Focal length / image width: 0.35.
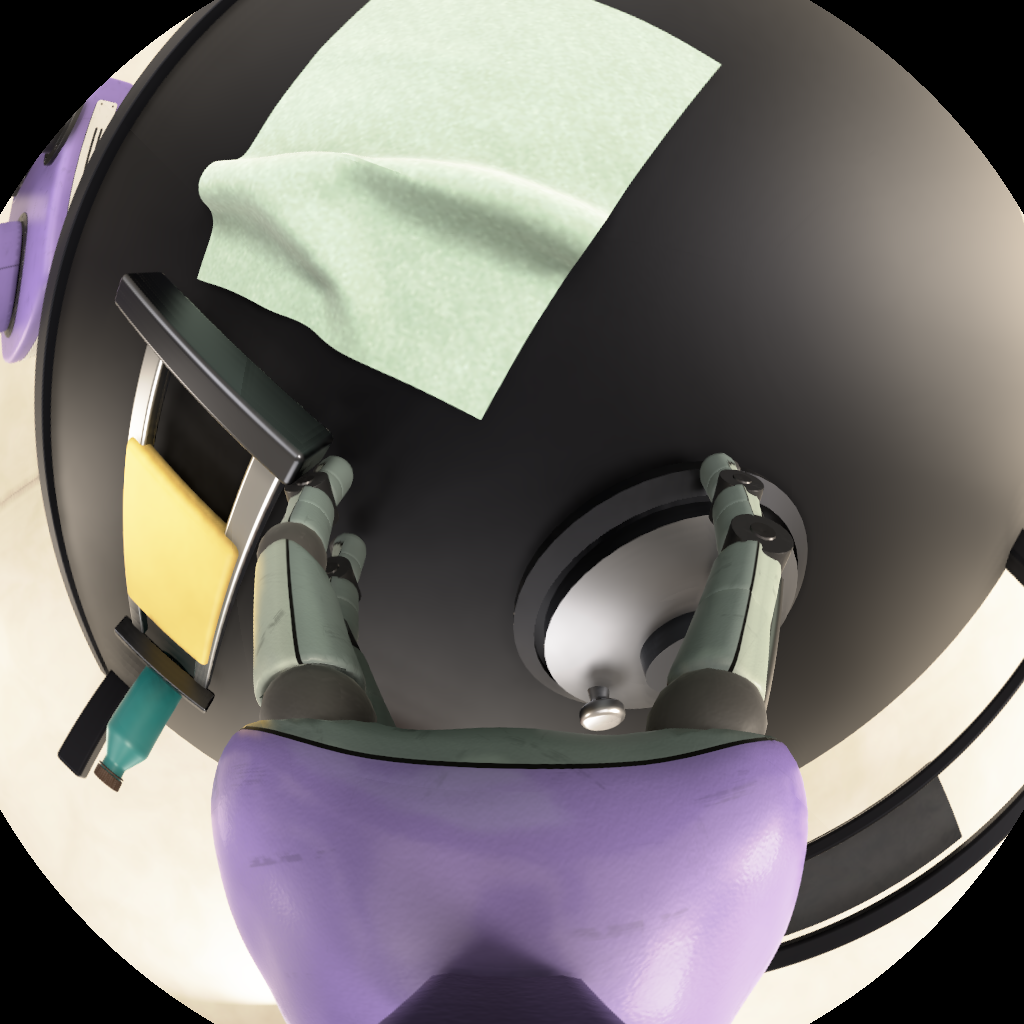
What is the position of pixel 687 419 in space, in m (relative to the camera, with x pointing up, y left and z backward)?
(0.036, -0.069, -0.126)

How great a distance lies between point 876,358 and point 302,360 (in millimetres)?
270

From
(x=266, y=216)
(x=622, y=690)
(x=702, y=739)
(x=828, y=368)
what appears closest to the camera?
(x=702, y=739)

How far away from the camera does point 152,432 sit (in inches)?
4.61

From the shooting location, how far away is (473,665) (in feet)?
0.65

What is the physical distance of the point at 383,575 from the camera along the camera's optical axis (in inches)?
6.56

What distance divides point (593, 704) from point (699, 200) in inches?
8.88

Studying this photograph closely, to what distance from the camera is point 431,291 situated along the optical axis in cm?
10.5

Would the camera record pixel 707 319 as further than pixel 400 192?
Yes

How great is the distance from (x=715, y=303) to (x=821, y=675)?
34.4 cm

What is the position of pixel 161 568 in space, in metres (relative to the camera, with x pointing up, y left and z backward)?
(-0.036, 0.224, -0.148)

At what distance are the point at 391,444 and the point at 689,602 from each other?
0.464ft

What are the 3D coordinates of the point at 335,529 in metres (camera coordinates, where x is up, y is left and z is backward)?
(-0.008, 0.083, -0.155)

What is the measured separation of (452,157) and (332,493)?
12.7 centimetres

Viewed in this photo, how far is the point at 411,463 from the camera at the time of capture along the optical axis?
138mm

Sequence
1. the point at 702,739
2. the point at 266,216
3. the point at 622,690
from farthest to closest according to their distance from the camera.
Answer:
1. the point at 622,690
2. the point at 266,216
3. the point at 702,739

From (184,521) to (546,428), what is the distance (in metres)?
0.18

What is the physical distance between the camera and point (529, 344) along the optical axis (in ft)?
0.38

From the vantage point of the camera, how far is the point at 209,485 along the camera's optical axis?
5.70 inches

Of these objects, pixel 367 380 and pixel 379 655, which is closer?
pixel 367 380

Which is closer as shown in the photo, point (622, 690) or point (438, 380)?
point (438, 380)

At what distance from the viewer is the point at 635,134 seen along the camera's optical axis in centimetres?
7.0

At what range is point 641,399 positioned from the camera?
4.86 inches
